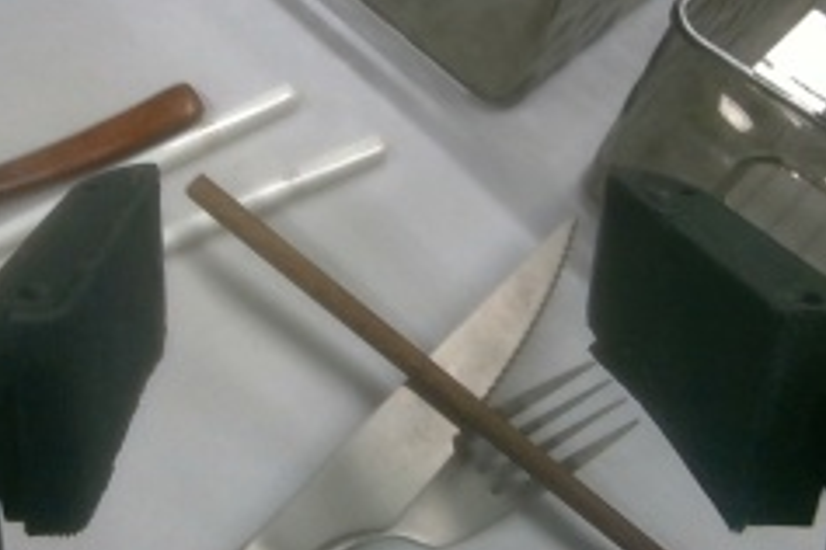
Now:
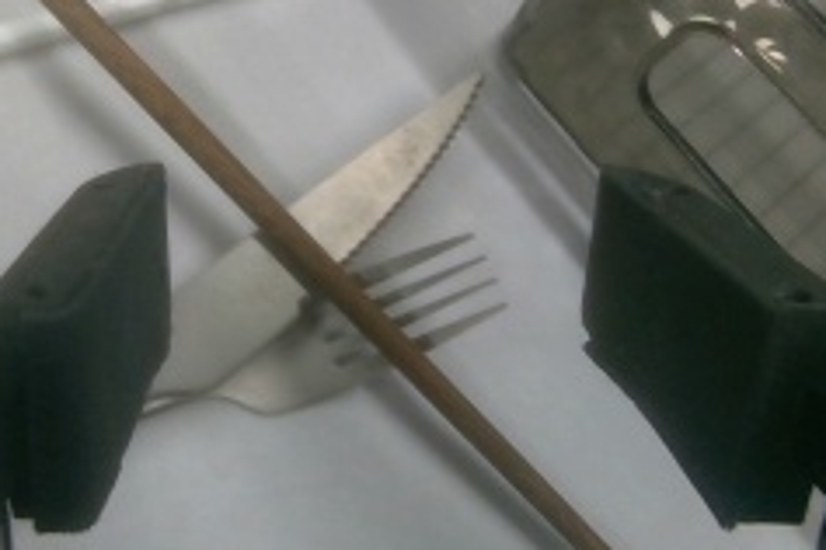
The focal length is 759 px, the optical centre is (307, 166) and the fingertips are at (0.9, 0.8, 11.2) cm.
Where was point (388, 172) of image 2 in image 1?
[510, 314]
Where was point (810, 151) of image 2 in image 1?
out of view
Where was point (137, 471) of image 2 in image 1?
out of view
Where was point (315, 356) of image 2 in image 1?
[472, 487]
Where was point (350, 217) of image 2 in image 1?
[484, 358]
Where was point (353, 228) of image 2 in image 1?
[489, 367]
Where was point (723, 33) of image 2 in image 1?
[779, 162]
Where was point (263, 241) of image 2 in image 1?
[413, 388]
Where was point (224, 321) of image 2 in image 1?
[391, 464]
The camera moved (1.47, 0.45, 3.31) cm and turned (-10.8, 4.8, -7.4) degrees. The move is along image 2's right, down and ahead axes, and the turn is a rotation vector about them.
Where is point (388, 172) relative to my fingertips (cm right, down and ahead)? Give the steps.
In image 1: (510, 314)
Lens distortion: small
Corrected for the turn = (510, 314) rotated by (10.8, -4.8, 7.4) degrees = (429, 188)
Disparity in x = 429 - 388 = 41 px
Pixels from centre = 429 - 307 = 122 px
Depth = (focal length * move right - pixels from centre * move ahead) / disparity = (759 * 1.47 - 122 * 3.31) / 41 = (1115.73 - 403.82) / 41 = 711.91 / 41 = 17.4 cm
Right of the camera = (x - centre x) * depth / focal length = (388 - 307) * 17.4 / 759 = 1.9 cm
Down from the camera = (y - centre y) * depth / focal length = (172 - 166) * 17.4 / 759 = 0.1 cm
From the fingertips = (right, down, depth) - fingertips = (1.9, 0.1, 17.4) - (0.9, 0.8, 11.2) = (1.0, -0.7, 6.2) cm
If I closed now, would that point be between the fingertips? no
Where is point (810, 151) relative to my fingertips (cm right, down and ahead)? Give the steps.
In image 1: out of view, so can't triangulate
Depth ≈ 18.0 cm
Right of the camera = (x - centre x) * depth / focal length = (810 - 307) * 18.0 / 759 = 11.9 cm
Down from the camera = (y - centre y) * depth / focal length = (151 - 166) * 18.0 / 759 = -0.4 cm
From the fingertips = (right, down, depth) - fingertips = (11.9, -0.4, 18.0) - (0.9, 0.8, 11.2) = (11.0, -1.2, 6.8) cm
If I closed now, would that point be between the fingertips? no
